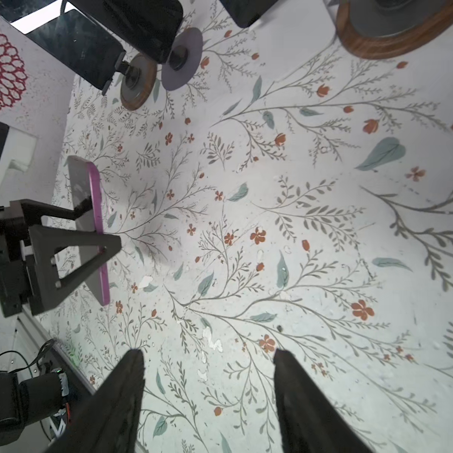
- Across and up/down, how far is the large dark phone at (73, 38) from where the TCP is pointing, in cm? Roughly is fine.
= left by 18 / up by 14
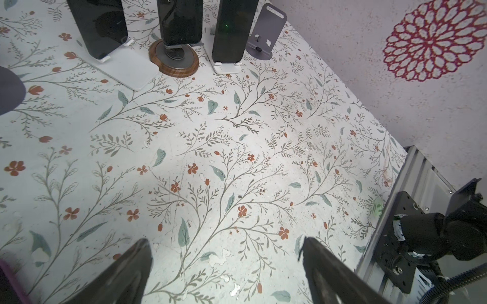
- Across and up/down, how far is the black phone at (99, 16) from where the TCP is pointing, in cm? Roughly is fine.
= left by 17 / up by 14
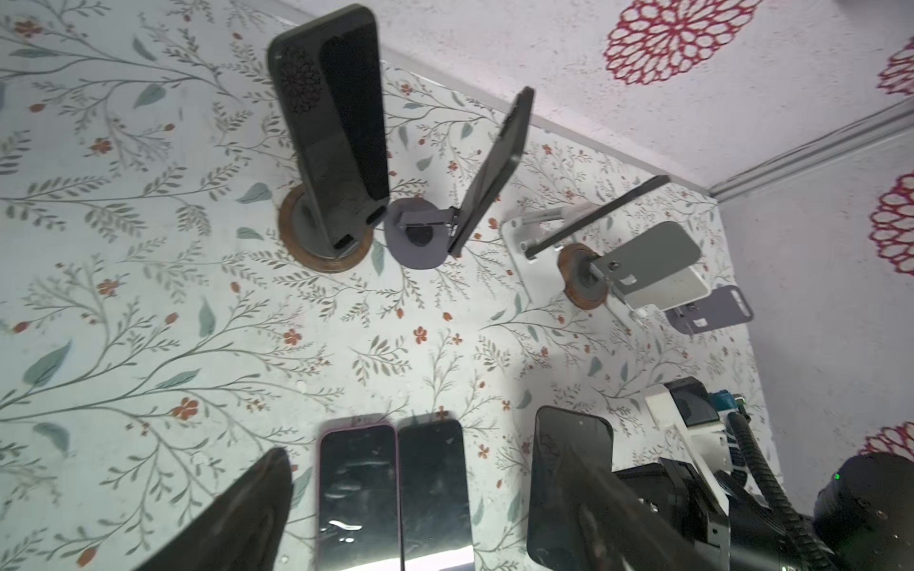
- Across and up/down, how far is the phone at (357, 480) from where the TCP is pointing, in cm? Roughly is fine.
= left by 6 / down by 18
